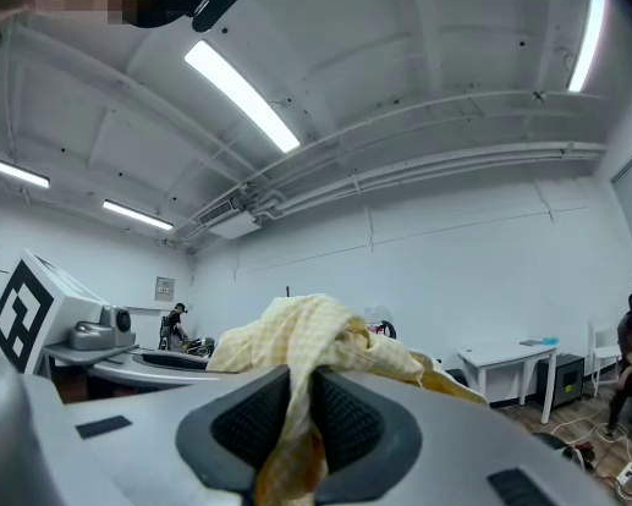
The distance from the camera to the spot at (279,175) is 9.5 feet.
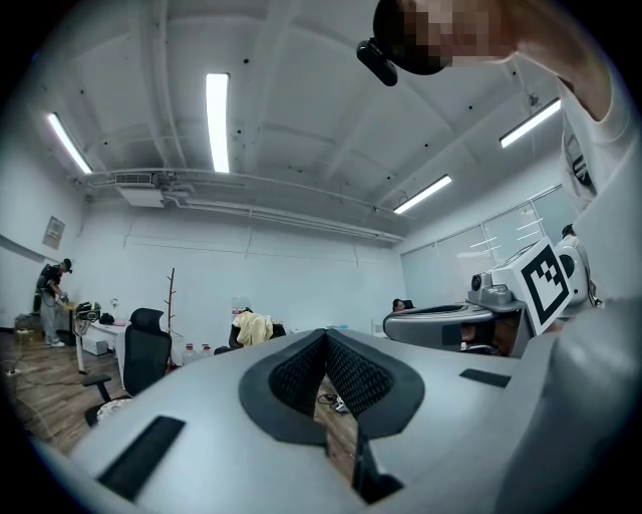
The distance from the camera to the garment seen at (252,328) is 2.1 feet.
